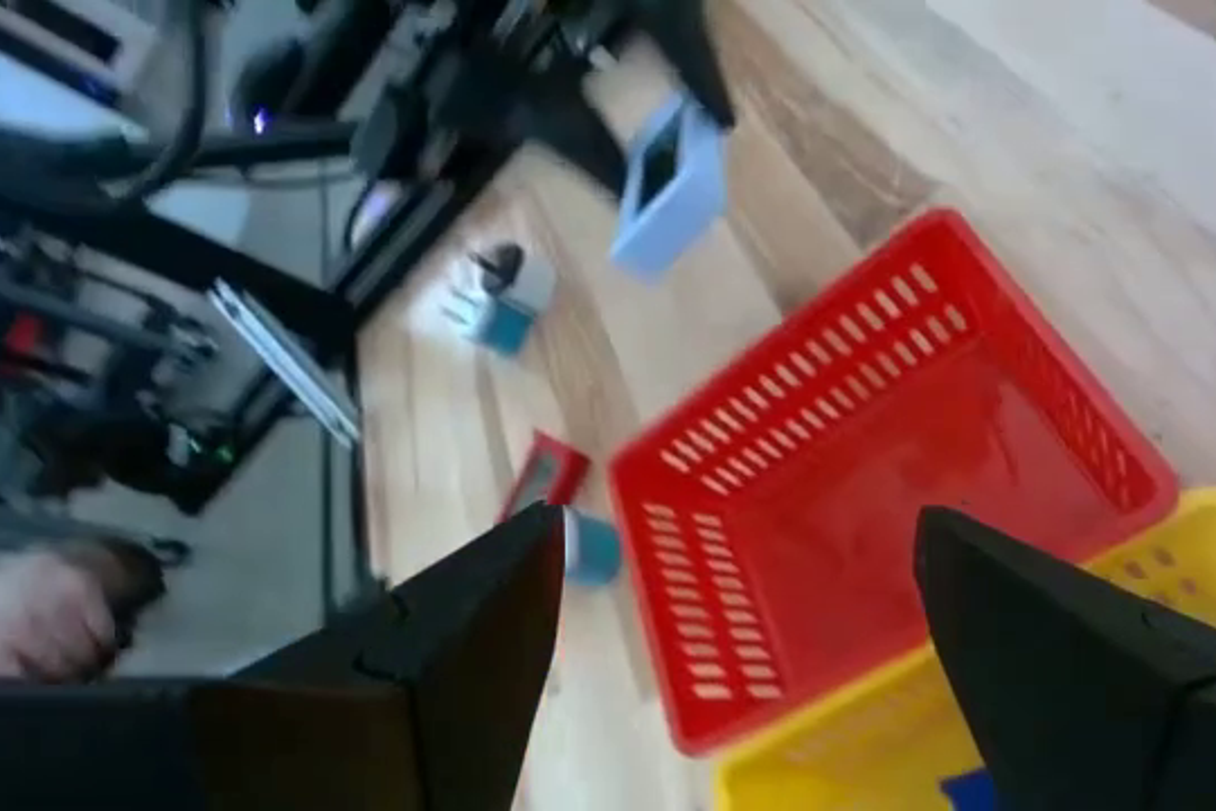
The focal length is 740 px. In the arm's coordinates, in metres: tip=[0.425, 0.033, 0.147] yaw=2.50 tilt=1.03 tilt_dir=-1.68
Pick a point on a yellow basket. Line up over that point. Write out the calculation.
Yellow basket: pixel (865, 753)
Going straight down, the gripper lands at: (1054, 658)
Gap right in the picture ≈ -0.054 m
Gap up in the picture ≈ -0.024 m
Picture right, in the arm's axes = (cos(yaw), sin(yaw)) = (cos(2.50), sin(2.50)) = (-0.801, 0.598)
Picture up, in the arm's axes = (-sin(yaw), cos(yaw)) = (-0.598, -0.801)
Move = gap right * picture right + gap up * picture up = -0.054 * (-0.801, 0.598) + (-0.024) * (-0.598, -0.801) = (0.058, -0.013) m
Goal = tip + move = (0.425, 0.033) + (0.058, -0.013) = (0.483, 0.020) m
Length of the move = sqrt(0.058^2 + (-0.013)^2) = 0.059 m
Lined up already (within 0.02 m)? 0.059 >= 0.02, so no
